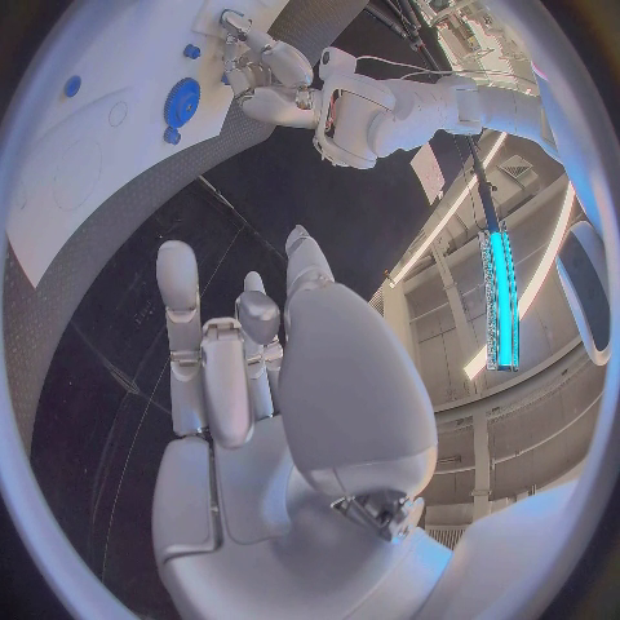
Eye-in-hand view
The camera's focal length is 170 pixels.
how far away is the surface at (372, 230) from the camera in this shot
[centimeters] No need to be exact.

Somewhere near 108 cm.

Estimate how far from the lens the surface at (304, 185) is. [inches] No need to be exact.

36 in or so.

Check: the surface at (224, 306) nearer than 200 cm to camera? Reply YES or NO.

YES

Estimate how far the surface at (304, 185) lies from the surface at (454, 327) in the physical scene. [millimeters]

~2896 mm

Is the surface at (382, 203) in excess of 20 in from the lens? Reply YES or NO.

YES

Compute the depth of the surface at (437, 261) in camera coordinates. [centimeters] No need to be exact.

Looks like 234 cm.

